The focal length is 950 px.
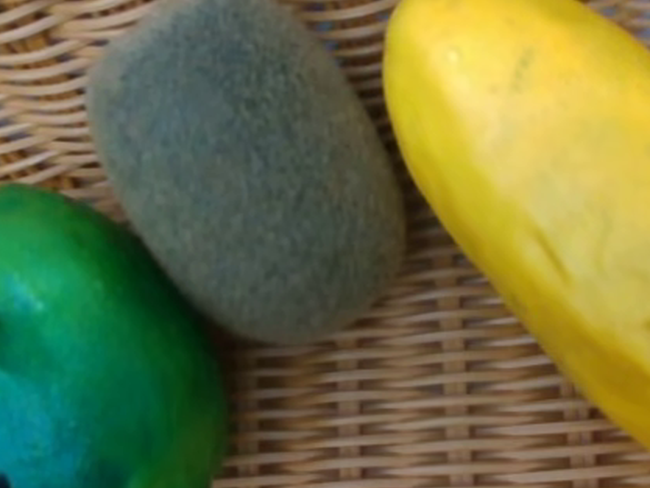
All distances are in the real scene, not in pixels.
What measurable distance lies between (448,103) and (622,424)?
0.069m

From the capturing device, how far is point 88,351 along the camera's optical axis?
0.180m

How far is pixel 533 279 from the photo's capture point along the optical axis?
173 millimetres

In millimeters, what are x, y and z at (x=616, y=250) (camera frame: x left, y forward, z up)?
(-50, 164, -1)

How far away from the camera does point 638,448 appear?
20.9cm

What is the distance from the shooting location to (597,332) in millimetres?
167

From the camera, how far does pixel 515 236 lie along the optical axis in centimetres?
17.2

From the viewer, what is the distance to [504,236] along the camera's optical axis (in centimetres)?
17.4

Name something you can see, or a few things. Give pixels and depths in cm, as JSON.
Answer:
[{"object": "green fruit", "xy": [50, 365], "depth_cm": 17.7}]

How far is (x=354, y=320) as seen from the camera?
0.209 m

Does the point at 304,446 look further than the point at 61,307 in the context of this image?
Yes

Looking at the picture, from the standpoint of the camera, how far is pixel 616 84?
6.60 inches

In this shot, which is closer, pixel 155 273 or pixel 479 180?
pixel 479 180

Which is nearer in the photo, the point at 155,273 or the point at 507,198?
the point at 507,198

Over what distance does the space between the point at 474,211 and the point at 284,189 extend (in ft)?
0.120

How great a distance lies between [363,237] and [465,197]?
2.5 centimetres

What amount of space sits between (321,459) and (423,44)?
10.0 centimetres

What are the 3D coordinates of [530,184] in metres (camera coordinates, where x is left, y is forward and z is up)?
(-0.036, 0.169, 0.010)
